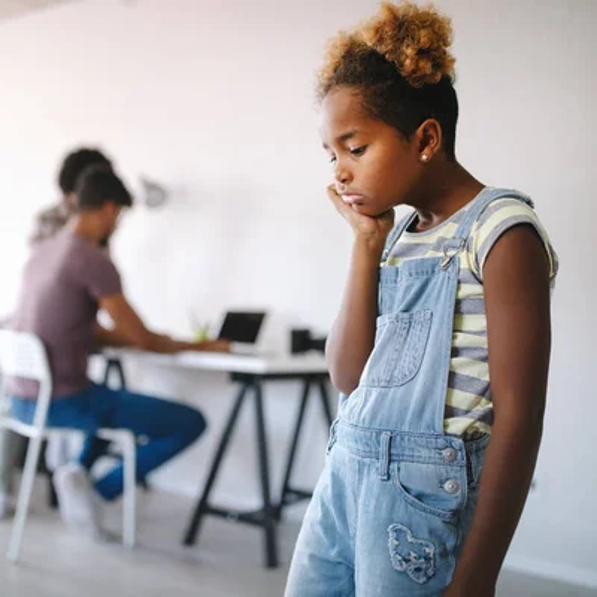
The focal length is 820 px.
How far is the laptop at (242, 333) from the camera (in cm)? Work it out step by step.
Endpoints: (219, 330), (261, 330)
Physical span ≈ 17.1 cm
Apparent span = 261 - 219 = 42 px
Depth = focal length * physical span / apparent span = 820 * 17.1 / 42 = 333.9 cm
